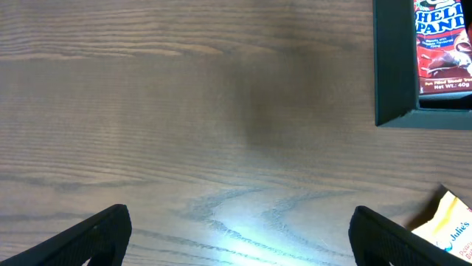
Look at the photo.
[request] Give the distance from the end effector fingertips to the packet at (446, 231). Reply in plain English.
[reply] Straight-line range from the fingertips to the packet at (446, 231): 27.5 cm.
